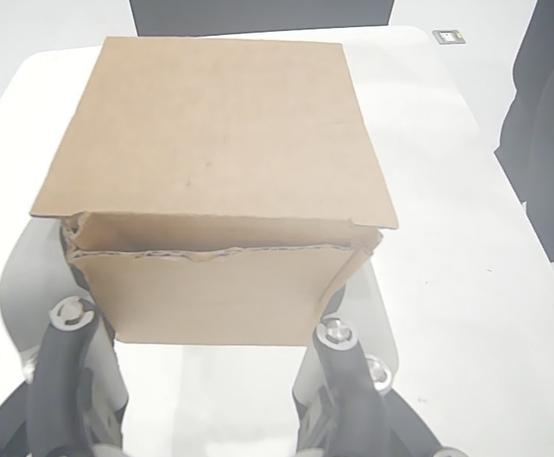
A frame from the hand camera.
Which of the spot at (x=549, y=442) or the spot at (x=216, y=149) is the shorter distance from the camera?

spot at (x=216, y=149)

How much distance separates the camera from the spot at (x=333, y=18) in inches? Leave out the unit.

44.1

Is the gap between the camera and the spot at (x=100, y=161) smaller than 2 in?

no

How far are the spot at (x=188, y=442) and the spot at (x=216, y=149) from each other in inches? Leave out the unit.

8.9

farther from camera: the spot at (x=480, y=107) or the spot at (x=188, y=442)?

spot at (x=480, y=107)

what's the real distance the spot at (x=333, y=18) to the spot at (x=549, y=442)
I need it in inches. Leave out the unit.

44.9

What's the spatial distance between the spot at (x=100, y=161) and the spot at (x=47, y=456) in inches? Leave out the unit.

2.5

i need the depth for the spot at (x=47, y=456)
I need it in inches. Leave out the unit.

2.2

